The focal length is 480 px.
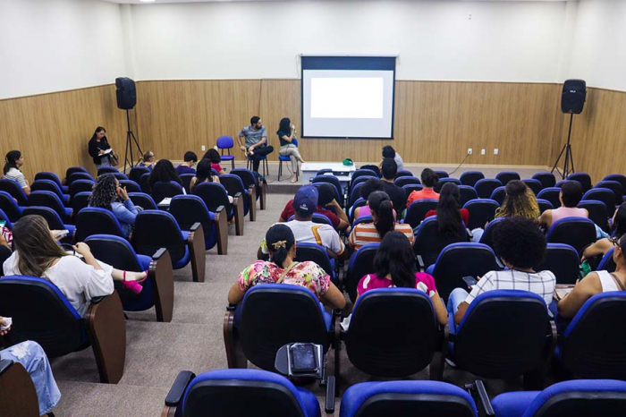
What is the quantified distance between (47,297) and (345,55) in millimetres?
9604

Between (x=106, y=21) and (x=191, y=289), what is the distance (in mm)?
8773

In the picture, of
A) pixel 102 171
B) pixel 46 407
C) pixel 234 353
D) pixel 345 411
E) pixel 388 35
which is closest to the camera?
pixel 345 411

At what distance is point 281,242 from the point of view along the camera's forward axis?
9.50 ft

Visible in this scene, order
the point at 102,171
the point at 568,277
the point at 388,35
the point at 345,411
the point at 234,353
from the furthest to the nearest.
the point at 388,35
the point at 102,171
the point at 568,277
the point at 234,353
the point at 345,411

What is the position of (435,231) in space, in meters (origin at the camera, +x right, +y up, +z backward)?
(1.07, -0.20, -4.20)

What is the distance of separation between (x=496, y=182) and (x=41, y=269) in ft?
18.6

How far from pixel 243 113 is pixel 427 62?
4522 millimetres

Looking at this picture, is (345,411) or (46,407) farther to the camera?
(46,407)

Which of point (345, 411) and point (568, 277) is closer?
point (345, 411)

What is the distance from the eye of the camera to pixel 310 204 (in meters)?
3.79

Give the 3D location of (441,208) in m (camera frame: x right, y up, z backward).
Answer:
(1.09, 0.00, -4.09)

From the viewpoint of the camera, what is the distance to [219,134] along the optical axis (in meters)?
12.0

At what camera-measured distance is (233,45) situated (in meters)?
11.5

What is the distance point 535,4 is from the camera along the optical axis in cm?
1077

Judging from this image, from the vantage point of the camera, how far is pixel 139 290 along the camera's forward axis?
3.72 m

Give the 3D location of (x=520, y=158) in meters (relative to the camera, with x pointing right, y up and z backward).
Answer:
(4.96, 1.19, -11.58)

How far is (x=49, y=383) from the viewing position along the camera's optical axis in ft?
8.60

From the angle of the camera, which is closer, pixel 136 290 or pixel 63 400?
pixel 63 400

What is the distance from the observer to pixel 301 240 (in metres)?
3.87

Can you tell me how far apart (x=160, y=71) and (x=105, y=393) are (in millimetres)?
10339

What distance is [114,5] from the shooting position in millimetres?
11352

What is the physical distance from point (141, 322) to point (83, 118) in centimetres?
765
